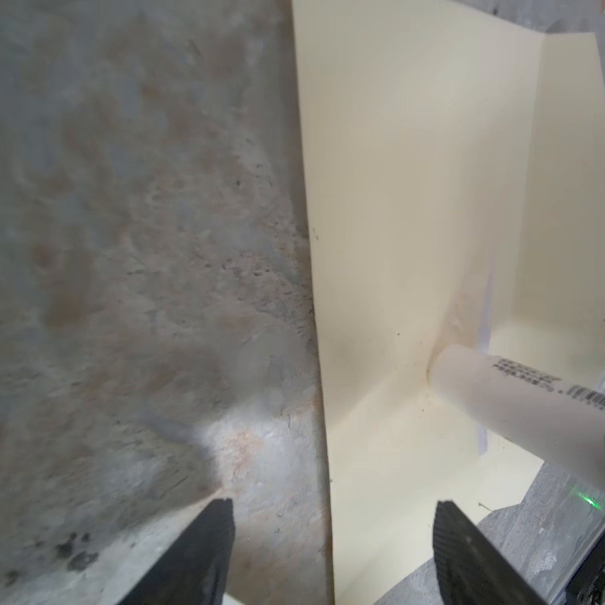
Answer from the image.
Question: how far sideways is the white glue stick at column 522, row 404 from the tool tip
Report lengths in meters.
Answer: 0.061m to the right

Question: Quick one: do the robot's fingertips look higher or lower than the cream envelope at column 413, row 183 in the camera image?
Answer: Lower

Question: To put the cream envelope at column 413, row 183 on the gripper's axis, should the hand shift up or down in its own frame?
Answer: Up

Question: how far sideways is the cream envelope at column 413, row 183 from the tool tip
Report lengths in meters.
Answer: 0.026m to the right

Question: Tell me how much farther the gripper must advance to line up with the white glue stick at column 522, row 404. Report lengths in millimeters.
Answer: About 24mm

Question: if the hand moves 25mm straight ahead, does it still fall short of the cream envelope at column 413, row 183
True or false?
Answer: True

